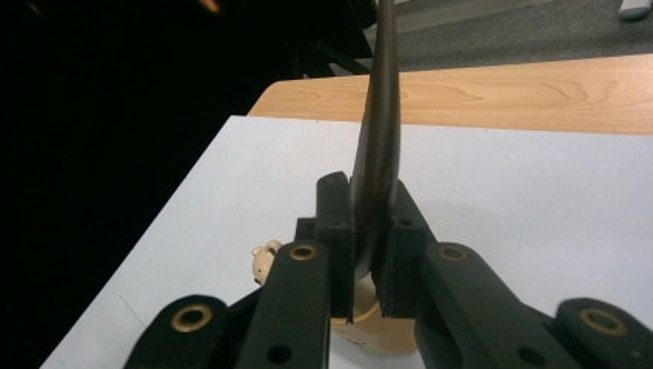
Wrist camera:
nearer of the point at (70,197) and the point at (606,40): The point at (70,197)
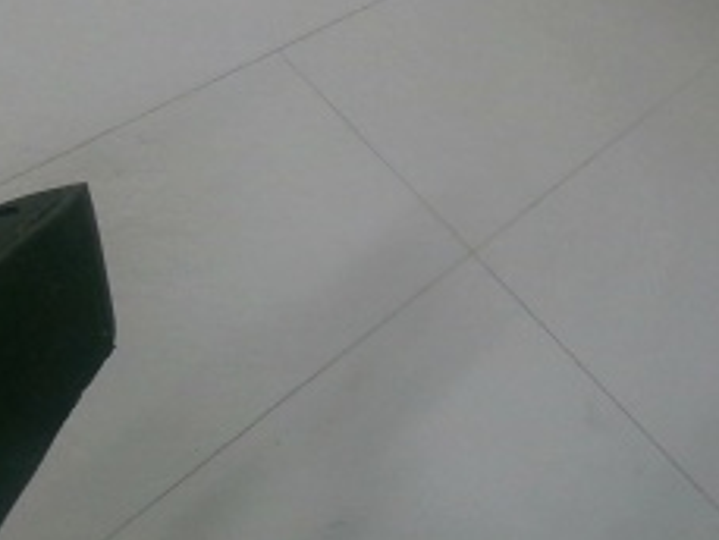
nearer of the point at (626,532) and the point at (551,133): The point at (626,532)
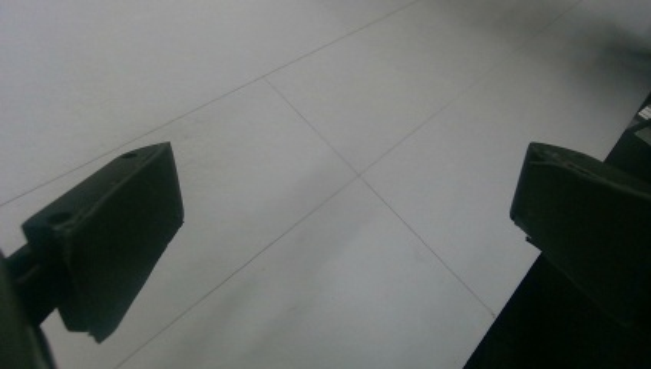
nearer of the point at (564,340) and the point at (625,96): The point at (564,340)
